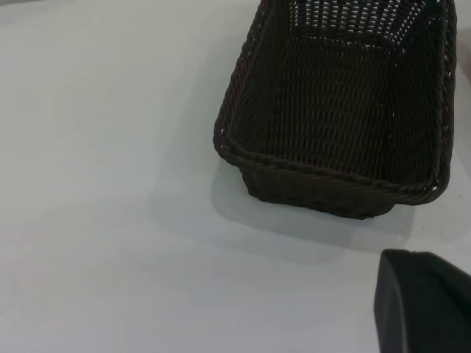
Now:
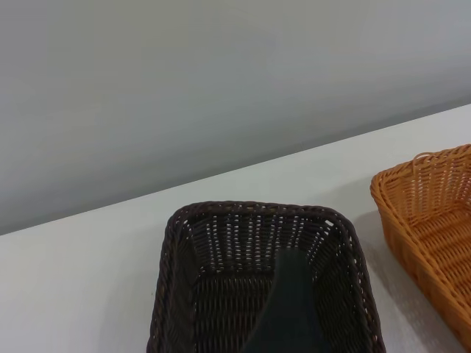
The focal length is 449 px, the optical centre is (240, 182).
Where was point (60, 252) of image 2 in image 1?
out of view
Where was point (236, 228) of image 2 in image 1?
out of view
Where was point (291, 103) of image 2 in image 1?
out of view
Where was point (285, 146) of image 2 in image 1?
out of view
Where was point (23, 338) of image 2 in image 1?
[164, 34]
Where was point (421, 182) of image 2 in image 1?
out of view
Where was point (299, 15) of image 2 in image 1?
out of view
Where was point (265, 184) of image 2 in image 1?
out of view
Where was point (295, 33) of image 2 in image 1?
out of view
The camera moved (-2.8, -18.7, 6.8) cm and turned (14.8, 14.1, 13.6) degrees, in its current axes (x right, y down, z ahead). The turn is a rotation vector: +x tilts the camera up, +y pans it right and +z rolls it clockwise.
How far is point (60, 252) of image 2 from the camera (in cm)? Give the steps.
In image 1: out of view, so can't triangulate
Depth by eye ~ 64.5 cm
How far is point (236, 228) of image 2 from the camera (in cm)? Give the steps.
In image 1: out of view, so can't triangulate
Depth by eye ~ 57.2 cm
